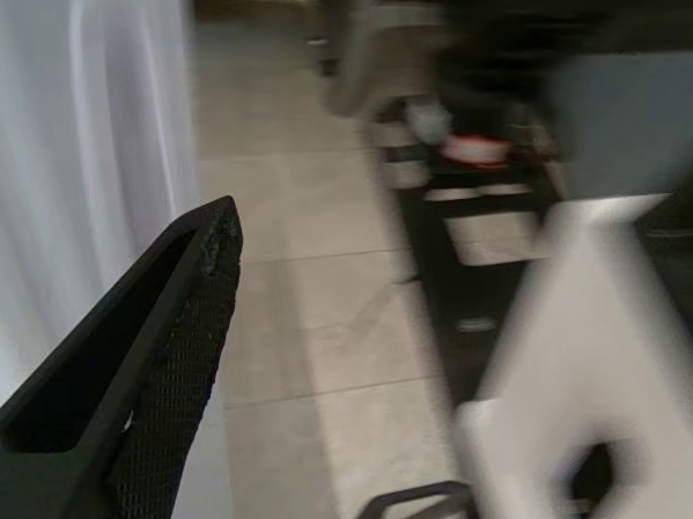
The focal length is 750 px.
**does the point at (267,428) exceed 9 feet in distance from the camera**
Nope

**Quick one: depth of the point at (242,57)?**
Approximately 7.2 feet

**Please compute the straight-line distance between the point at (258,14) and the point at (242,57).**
Approximately 0.7 feet

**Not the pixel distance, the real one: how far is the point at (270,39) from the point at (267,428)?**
Approximately 4.1 feet

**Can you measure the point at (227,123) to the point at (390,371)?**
Approximately 2.6 feet

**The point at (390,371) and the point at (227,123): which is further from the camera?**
The point at (227,123)

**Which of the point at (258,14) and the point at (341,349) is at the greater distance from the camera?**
The point at (258,14)

